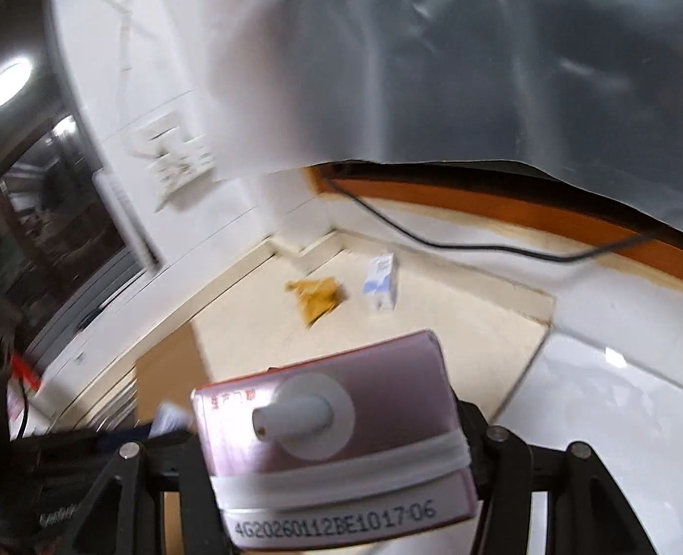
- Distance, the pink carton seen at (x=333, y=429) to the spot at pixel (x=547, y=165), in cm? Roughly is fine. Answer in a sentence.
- The straight-line distance between the pink carton seen at (x=333, y=429) and the spot at pixel (x=547, y=165) is 21 centimeters.
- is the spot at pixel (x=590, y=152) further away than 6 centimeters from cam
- yep
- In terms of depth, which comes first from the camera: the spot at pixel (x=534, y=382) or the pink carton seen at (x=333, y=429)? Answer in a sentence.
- Comparing how far the spot at pixel (x=534, y=382) and the pink carton seen at (x=333, y=429) are from the camera, the nearer is the pink carton seen at (x=333, y=429).
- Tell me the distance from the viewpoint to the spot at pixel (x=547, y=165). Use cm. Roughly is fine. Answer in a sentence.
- Seen from the camera, the spot at pixel (x=547, y=165) lies at a depth of 16 centimeters.
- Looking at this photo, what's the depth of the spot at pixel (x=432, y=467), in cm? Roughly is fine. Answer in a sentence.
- The range from the camera to the spot at pixel (x=432, y=467) is 5 centimeters.
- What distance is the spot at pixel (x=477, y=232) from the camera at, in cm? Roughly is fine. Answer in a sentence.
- Along the camera's viewing axis, the spot at pixel (x=477, y=232) is 31 centimeters out.
